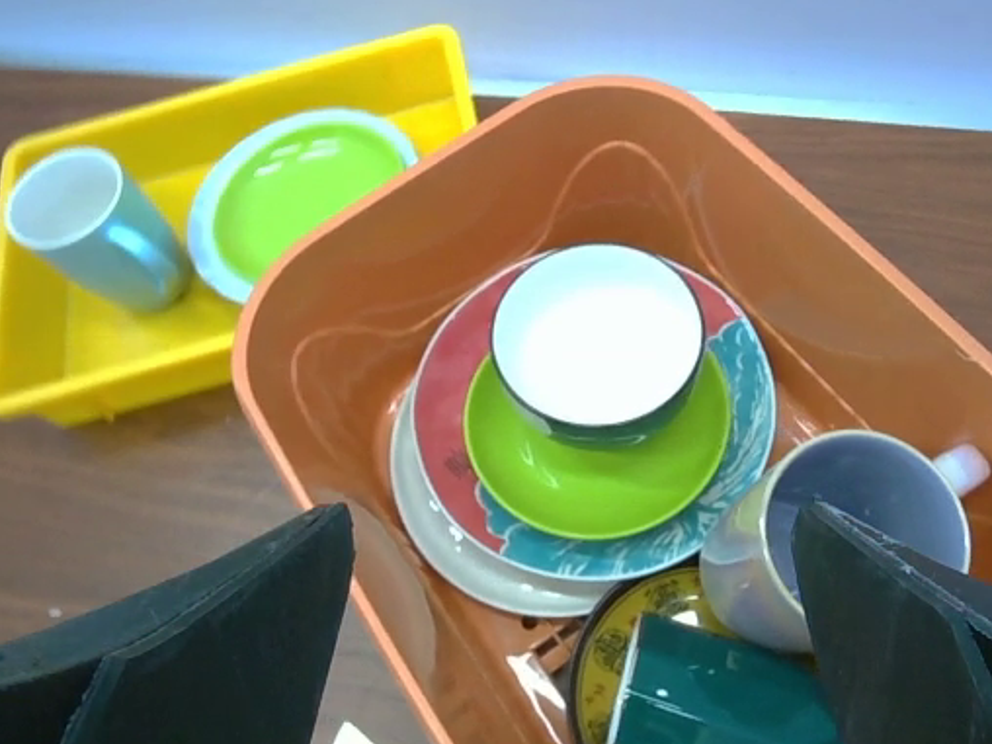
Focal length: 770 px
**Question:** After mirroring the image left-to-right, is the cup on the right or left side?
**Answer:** right

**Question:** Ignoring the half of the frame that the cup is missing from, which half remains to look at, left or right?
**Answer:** left

